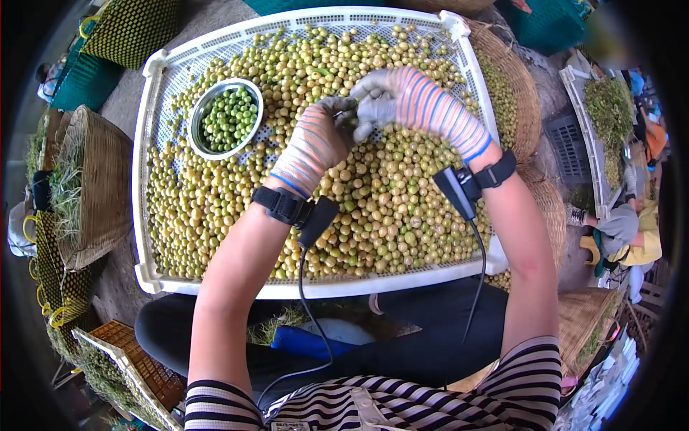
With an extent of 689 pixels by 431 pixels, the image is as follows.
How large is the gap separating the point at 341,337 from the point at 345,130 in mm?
487

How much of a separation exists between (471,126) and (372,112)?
11.6 centimetres

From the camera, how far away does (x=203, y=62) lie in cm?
36.9

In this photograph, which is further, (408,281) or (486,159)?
(408,281)

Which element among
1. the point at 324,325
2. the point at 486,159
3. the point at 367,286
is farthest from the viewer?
the point at 324,325

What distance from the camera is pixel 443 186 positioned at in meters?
0.24

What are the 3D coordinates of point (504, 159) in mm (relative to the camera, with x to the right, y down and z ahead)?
(183, -58, 193)

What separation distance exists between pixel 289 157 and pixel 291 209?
0.204 ft

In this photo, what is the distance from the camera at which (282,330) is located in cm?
48.8

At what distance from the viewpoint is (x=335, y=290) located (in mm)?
354

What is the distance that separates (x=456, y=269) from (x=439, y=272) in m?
0.04

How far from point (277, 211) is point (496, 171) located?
250 mm

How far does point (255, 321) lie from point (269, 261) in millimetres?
538

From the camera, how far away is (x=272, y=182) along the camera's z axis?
0.25m

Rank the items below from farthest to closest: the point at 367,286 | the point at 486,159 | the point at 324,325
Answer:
the point at 324,325 → the point at 367,286 → the point at 486,159

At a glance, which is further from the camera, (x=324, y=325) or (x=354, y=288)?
(x=324, y=325)

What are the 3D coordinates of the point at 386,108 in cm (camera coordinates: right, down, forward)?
(5.2, -11.7, 22.8)

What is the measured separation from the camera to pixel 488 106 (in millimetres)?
350

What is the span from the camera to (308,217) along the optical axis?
0.892ft

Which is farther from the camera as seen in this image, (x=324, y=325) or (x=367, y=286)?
(x=324, y=325)

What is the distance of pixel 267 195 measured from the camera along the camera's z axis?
24.3 centimetres

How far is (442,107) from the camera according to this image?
19.2 cm

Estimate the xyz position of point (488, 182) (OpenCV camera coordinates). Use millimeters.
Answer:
(168, -33, 210)
